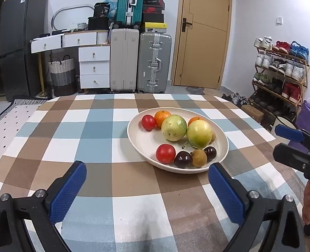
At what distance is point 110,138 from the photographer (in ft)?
0.938

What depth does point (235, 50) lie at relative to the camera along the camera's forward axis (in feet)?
6.413

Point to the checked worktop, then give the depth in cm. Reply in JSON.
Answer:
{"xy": [94, 128], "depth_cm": 30.7}

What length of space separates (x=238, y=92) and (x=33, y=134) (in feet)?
8.040

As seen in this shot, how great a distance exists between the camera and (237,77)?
202.7 cm

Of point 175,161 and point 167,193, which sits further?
point 175,161

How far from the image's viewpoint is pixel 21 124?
949 mm

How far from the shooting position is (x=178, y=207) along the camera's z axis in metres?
0.176

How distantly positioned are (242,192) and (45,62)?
2.130 meters

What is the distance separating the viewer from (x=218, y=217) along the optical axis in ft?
0.526

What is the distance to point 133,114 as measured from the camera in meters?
0.382

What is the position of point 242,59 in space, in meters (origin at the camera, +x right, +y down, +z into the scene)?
(1.389, -1.027, 1.826)

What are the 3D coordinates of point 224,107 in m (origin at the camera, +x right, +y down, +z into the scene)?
(0.263, -0.066, 0.502)

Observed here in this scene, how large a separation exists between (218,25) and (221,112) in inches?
86.88

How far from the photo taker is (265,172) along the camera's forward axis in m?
0.237

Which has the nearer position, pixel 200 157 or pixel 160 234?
pixel 160 234

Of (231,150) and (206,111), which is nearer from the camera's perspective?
(231,150)

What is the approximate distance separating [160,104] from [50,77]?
1.805 meters
